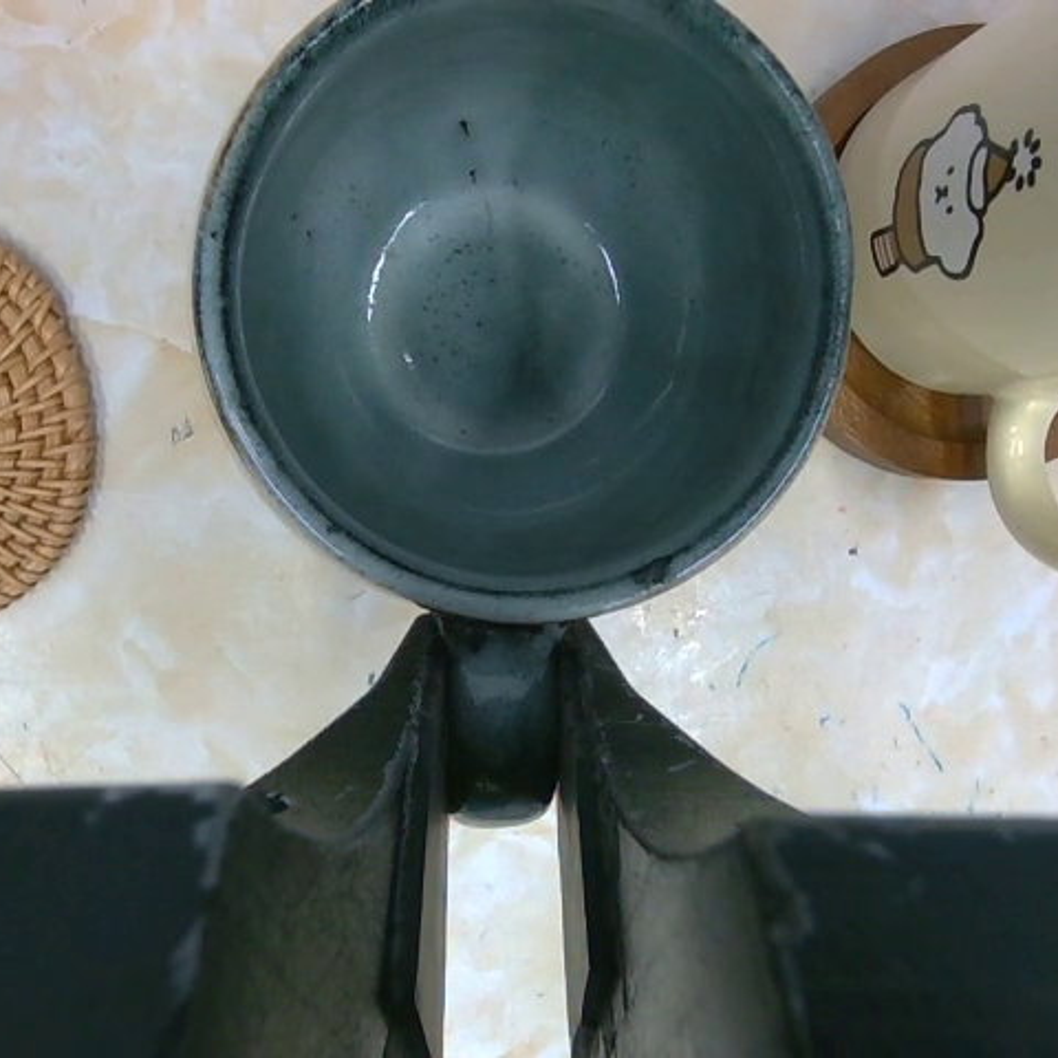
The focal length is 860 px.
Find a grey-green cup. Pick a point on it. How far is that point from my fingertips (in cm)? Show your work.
Where the fingertips would meet: pixel (510, 641), depth ≈ 14.9 cm
Grey-green cup: pixel (525, 252), depth ≈ 12.8 cm
Ahead = object depth - fingertip depth = 12.8 - 14.9 = -2.1 cm
Right of the fingertips ≈ 0.2 cm
Down from the fingertips ≈ -6.1 cm
Total distance = sqrt(ahead^2 + right^2 + down^2) = sqrt((-2.1)^2 + 0.2^2 + (-6.1)^2) = 6.5 cm
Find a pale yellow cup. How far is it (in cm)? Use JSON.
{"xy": [1019, 181], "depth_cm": 14.1}
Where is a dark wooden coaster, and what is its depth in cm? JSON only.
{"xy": [907, 428], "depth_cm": 21.4}
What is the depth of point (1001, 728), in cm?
23.8
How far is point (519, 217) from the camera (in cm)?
12.7
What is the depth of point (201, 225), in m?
0.099
